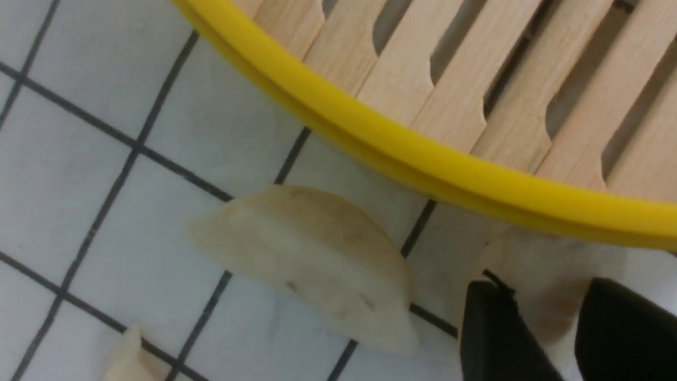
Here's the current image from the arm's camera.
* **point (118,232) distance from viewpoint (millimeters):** 146
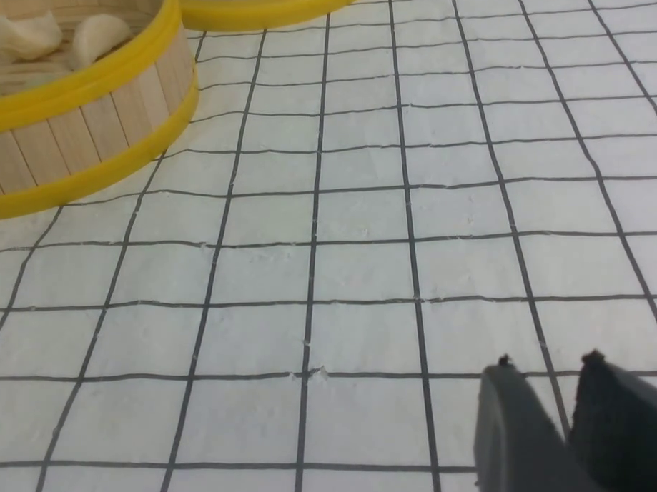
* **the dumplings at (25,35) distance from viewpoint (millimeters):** 432
